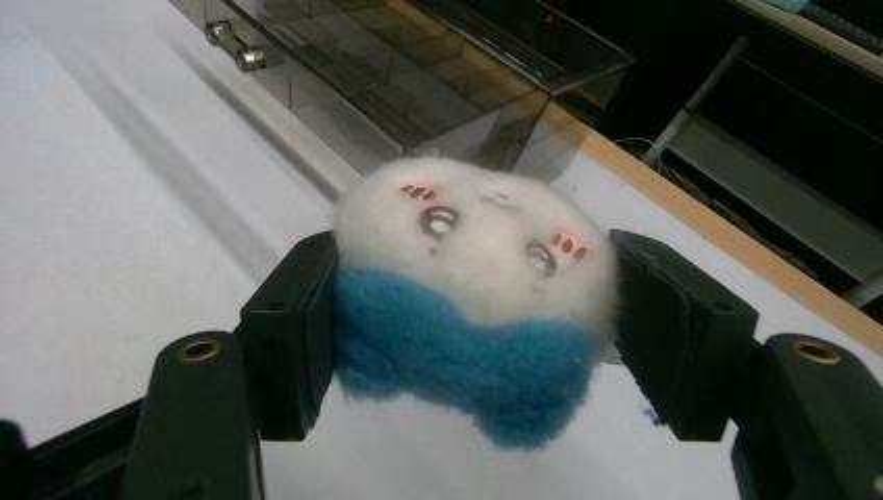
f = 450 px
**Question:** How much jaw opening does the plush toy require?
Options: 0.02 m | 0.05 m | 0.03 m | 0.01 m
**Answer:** 0.05 m

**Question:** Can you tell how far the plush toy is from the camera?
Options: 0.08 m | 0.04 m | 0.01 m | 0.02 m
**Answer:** 0.08 m

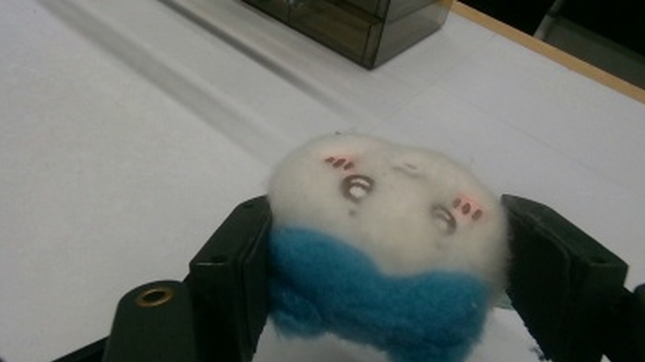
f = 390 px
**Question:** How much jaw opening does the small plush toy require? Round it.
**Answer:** 0.06 m

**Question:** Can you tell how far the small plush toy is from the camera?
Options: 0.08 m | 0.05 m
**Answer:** 0.08 m

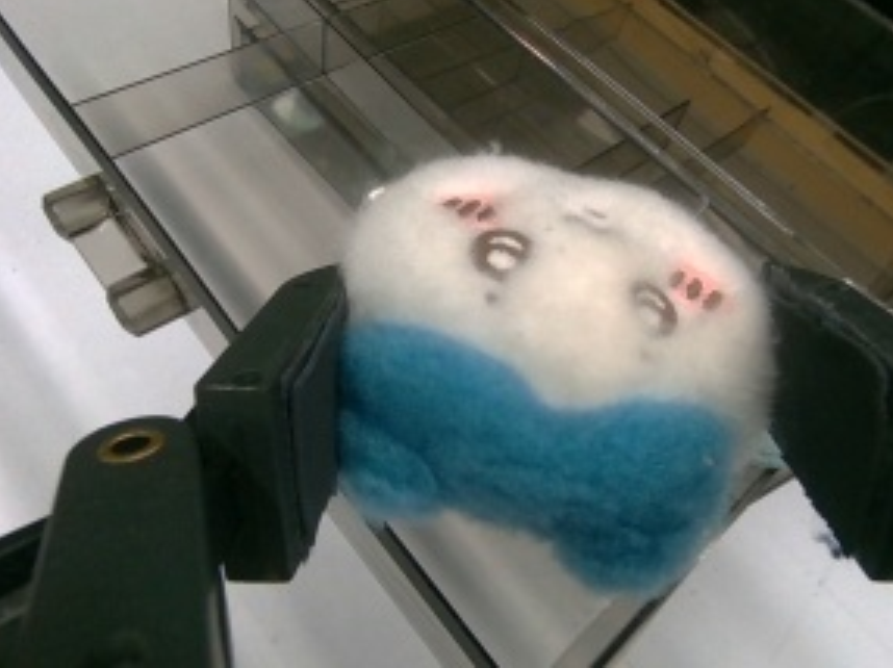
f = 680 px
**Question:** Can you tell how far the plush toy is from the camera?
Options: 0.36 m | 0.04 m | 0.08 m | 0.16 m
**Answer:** 0.08 m

